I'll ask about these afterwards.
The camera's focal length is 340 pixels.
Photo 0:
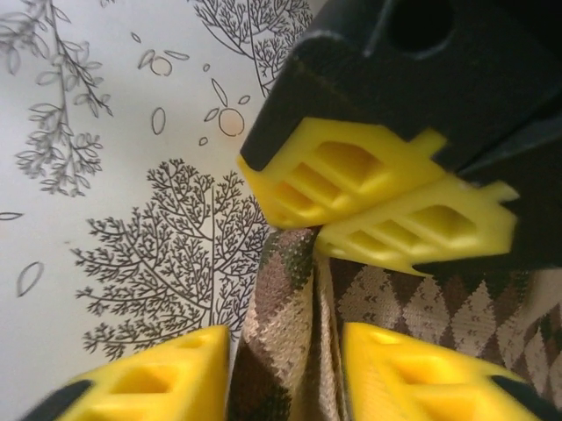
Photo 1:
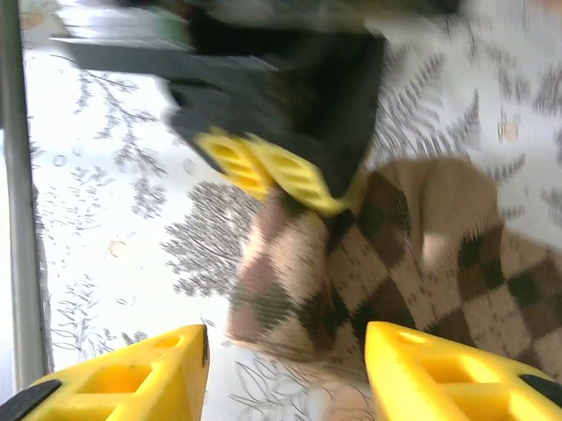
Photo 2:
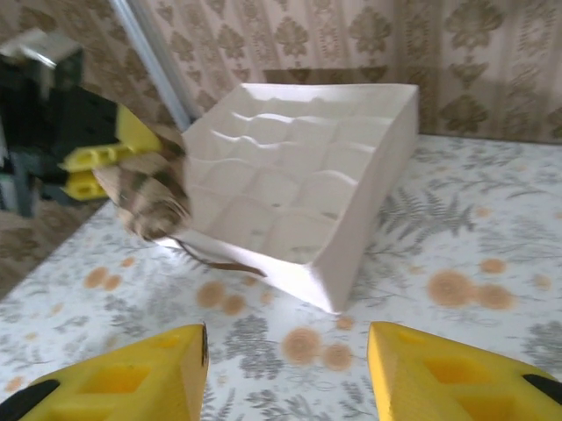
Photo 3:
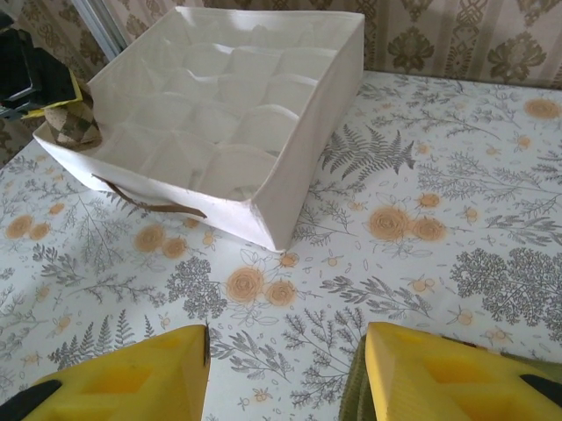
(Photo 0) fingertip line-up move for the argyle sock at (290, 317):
Right: 1 millimetre, up: 8 millimetres.
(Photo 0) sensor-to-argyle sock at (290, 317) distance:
90 millimetres.
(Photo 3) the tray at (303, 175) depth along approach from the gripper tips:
296 millimetres.
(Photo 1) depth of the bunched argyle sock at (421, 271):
140 millimetres.
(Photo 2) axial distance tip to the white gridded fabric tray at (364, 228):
289 millimetres.
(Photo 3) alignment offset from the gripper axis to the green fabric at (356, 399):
Right: 61 millimetres, down: 193 millimetres.
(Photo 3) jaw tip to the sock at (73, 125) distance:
415 millimetres.
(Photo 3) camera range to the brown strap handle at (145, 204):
413 millimetres.
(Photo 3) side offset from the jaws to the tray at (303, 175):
Right: 23 millimetres.
